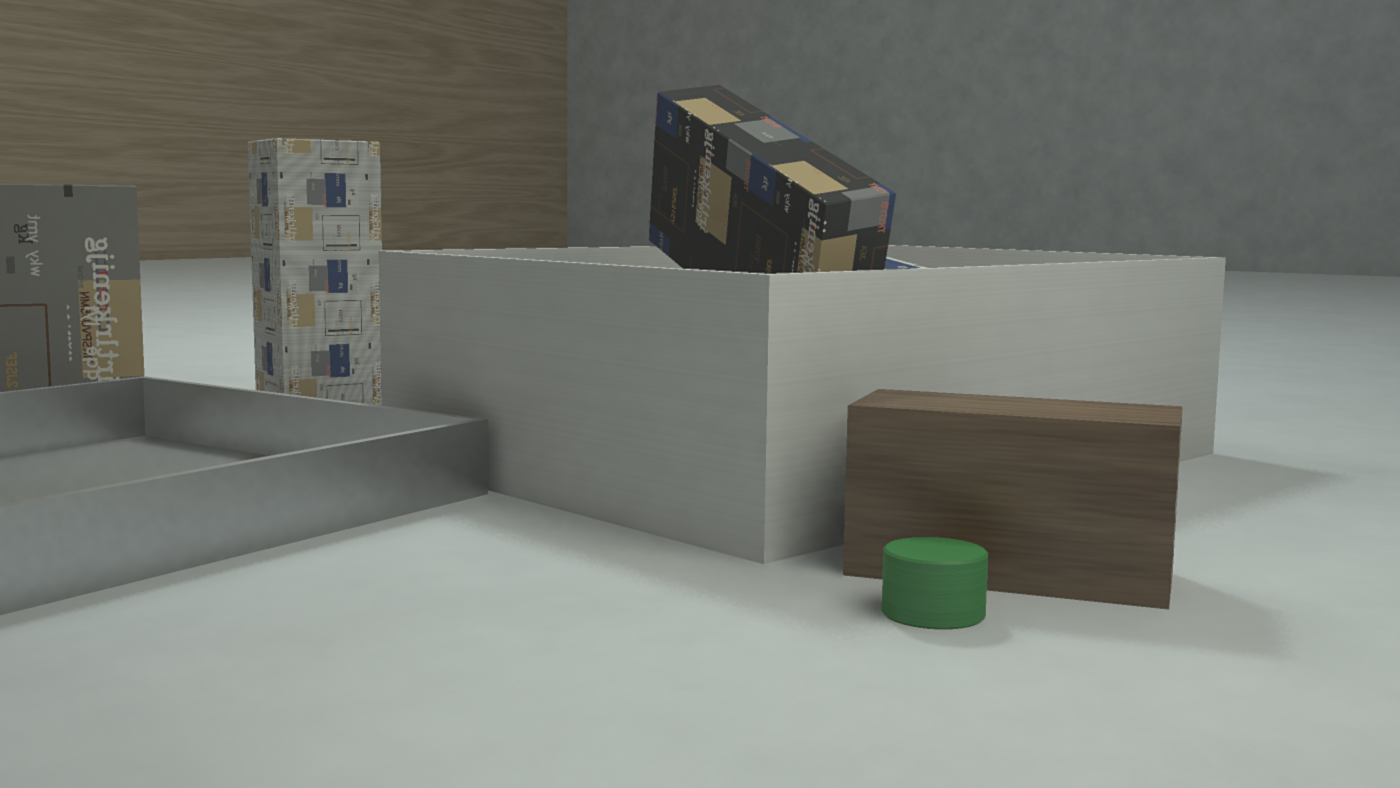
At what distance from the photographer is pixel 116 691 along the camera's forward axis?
16.44 inches

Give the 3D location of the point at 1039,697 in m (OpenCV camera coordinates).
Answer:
(0.104, 0.093, 0.422)

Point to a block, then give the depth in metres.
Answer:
(1019, 489), 0.530 metres

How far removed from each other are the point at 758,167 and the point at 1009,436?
202mm

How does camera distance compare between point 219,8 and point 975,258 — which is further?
point 219,8

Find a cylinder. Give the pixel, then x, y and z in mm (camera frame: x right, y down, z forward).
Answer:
(934, 583), at (82, 67, 486)

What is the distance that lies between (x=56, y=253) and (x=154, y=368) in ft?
1.186

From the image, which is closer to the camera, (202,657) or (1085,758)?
(1085,758)

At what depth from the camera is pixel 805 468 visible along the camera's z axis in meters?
0.586

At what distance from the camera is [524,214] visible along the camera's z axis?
14.471 ft

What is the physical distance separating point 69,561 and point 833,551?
0.304m

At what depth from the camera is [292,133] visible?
3.622 metres

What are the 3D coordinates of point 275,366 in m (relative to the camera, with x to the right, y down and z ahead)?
(-0.290, -0.019, 0.946)

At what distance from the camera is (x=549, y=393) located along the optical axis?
670 millimetres

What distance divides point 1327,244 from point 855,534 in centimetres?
314.3

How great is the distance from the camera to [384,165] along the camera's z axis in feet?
12.791

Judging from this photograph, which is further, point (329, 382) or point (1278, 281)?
point (1278, 281)

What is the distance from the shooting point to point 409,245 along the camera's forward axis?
4005mm

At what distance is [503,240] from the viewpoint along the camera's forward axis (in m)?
4.339
